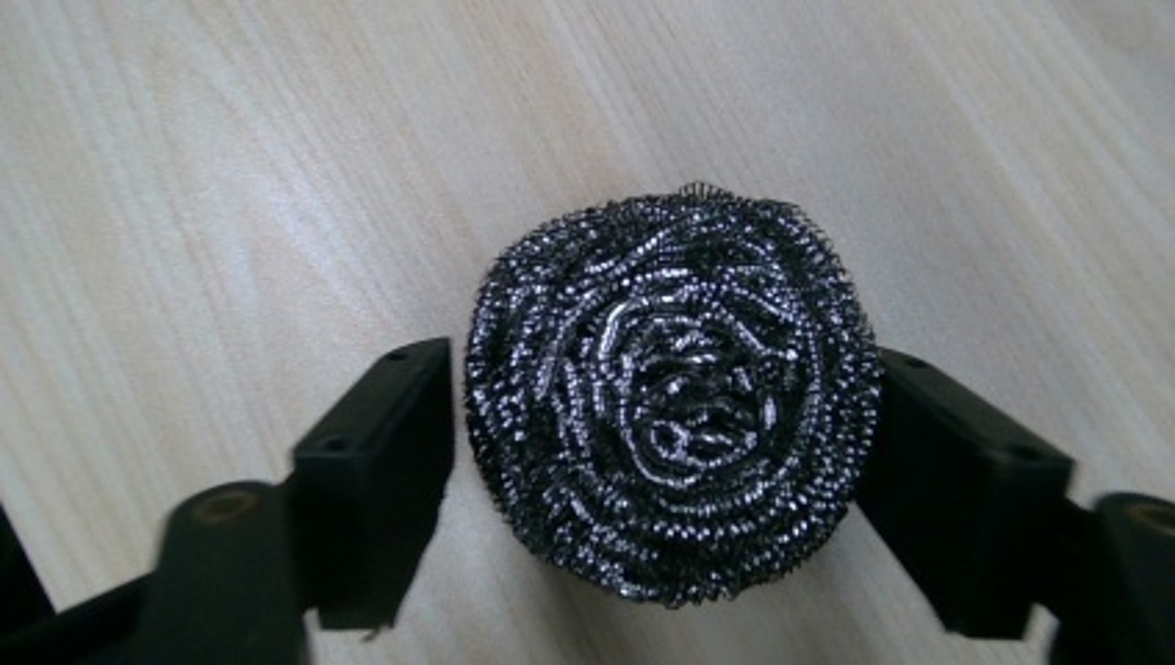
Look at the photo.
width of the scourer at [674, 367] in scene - 1.9 in
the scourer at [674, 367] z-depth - 2.6 in
